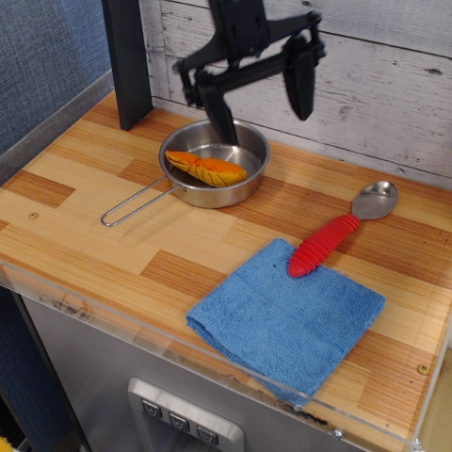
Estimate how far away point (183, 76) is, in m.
0.38
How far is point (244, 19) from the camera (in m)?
0.36
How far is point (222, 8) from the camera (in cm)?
34.9
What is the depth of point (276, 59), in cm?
38.8
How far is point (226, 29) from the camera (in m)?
0.36
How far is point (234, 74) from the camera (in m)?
0.39
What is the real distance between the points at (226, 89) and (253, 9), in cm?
5.7
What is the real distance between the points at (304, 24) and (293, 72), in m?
0.03
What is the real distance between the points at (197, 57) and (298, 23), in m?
0.07
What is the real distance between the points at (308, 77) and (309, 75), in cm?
0.1
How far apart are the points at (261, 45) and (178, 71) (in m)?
0.06
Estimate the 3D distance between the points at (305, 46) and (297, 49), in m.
0.006
